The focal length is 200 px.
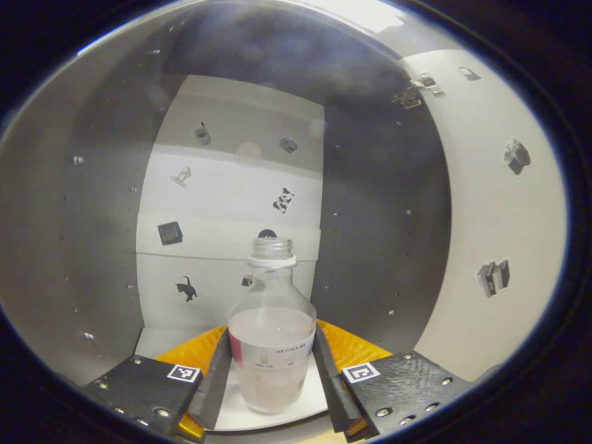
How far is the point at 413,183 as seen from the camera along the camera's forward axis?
235 millimetres

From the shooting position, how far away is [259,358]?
0.299 ft

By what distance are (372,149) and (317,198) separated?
0.573 ft

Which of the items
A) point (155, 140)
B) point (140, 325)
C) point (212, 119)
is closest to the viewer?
point (140, 325)

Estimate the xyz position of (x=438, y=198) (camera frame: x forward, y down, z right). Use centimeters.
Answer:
(19.9, -3.4, 18.0)

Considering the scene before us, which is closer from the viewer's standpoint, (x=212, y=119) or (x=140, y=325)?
(x=140, y=325)

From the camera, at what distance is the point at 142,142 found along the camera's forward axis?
20.8cm

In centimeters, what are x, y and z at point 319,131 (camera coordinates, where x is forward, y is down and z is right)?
(45.0, -26.1, 6.4)

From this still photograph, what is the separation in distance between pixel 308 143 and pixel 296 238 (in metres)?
0.253

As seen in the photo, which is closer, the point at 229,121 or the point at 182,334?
the point at 182,334

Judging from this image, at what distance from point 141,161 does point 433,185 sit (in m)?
0.422

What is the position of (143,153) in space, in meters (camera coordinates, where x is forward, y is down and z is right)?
(0.224, -0.127, -0.235)

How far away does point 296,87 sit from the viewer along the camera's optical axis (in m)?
0.384

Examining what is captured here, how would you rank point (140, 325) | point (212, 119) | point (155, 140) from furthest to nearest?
point (212, 119), point (155, 140), point (140, 325)

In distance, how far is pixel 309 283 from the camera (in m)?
0.413

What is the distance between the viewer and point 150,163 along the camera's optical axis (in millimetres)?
266

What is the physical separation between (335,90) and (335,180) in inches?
10.49

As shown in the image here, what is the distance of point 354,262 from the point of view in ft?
1.058

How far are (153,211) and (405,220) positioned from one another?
1.285 ft

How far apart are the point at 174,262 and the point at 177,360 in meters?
0.261

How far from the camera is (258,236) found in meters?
0.361

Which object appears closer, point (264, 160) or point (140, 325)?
point (140, 325)

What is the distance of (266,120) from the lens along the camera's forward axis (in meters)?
0.385
